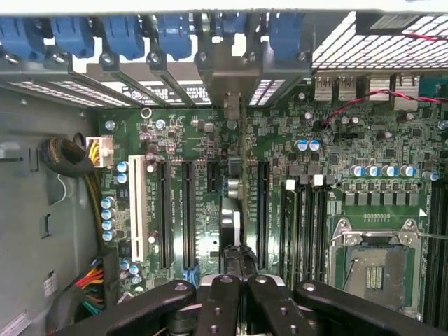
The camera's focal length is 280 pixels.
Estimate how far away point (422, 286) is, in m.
0.230
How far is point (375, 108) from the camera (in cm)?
21.9
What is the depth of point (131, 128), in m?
0.225
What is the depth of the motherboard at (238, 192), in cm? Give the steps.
True span ≈ 27.4 cm
Opposite edges: (101, 181), (430, 209)
Span in pixels = √((430 - 101)² + (209 - 181)²) = 330 px
Distance = focal length × true span / span in pixels = 280 × 27.4 / 330 = 23.2 cm
